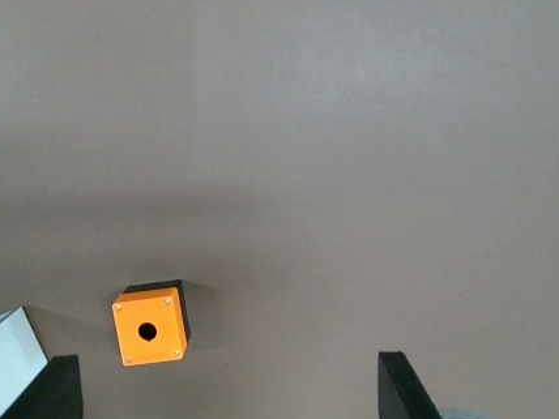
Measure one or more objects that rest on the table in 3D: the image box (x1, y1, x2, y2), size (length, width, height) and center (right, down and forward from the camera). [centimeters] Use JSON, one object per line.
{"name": "orange cube", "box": [112, 281, 191, 367], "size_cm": [8.6, 8.1, 6.5], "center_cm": [-15.0, 13.2, 62.3]}

